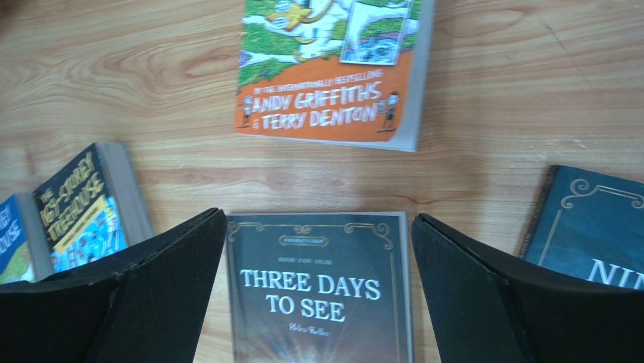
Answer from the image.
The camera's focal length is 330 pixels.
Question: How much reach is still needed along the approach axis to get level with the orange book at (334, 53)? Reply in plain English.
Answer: 10.4 cm ahead.

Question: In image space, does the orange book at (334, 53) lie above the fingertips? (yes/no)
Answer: Yes.

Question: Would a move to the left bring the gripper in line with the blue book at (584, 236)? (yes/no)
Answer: no

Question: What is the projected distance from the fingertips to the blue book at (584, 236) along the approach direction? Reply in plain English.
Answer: Around 0.6 cm to go.

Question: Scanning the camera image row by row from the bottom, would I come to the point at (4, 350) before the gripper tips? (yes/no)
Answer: Yes.

